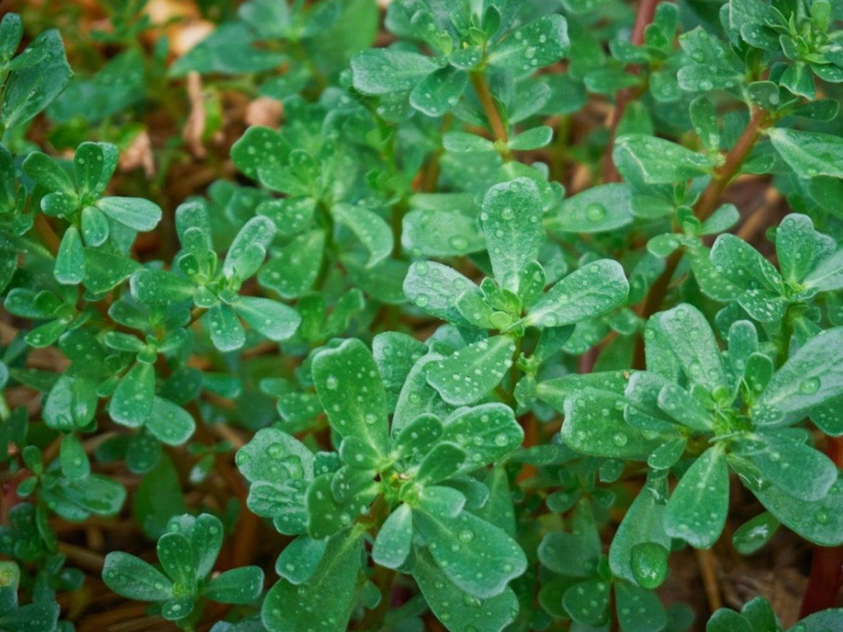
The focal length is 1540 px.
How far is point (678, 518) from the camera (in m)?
0.272
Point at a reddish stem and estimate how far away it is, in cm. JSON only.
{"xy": [637, 38], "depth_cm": 37.2}
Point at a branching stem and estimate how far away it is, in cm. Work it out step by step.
Position in the image: (701, 214)
Opposite edges: (632, 364), (760, 111)
Apparent span = sqrt((760 - 632)^2 + (364 - 111)^2) = 284 px
Actual span ≈ 6.1 cm
Distance from the camera = focal length * actual span / apparent span = 1540 * 6.1 / 284 = 33.1 cm
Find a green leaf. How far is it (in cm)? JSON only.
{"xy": [318, 599], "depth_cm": 28.6}
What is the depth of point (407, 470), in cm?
28.2
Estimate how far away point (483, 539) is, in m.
0.275
